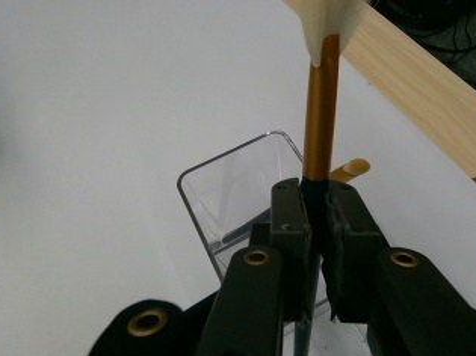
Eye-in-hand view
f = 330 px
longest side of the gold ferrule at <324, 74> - 4 cm
